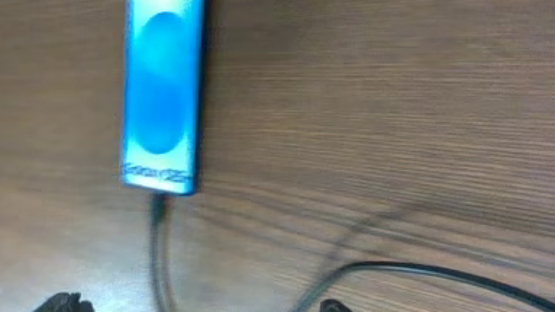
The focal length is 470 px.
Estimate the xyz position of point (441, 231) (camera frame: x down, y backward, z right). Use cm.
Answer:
(3.7, -25.1, 8.0)

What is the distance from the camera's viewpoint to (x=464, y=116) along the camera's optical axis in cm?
24.5

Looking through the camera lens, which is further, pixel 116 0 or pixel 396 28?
pixel 116 0

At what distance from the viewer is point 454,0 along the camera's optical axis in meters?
0.245

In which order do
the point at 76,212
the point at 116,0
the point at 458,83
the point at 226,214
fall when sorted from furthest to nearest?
the point at 76,212 > the point at 116,0 > the point at 226,214 > the point at 458,83

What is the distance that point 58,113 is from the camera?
0.414m

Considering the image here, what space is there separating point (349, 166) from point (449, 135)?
53 millimetres

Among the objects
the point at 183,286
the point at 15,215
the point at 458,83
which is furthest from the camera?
the point at 15,215

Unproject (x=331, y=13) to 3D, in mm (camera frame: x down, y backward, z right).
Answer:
(-82, -278, 30)

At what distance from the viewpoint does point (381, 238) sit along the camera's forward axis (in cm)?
26.6

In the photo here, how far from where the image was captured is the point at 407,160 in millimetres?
258

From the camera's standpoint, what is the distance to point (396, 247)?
262 mm

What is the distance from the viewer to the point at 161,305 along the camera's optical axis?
34.9 cm

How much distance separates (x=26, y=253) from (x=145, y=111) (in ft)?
0.751

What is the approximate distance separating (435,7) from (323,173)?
0.104 meters

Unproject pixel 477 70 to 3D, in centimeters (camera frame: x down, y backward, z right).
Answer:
(-4.1, -24.1, 9.4)

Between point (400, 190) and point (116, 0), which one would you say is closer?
point (400, 190)

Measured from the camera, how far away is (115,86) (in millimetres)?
373

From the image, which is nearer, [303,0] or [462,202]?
[462,202]

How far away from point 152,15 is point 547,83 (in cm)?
24.6

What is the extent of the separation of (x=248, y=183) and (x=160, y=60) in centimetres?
11.2

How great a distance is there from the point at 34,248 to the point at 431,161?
0.378m

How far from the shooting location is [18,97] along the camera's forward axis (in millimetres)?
450
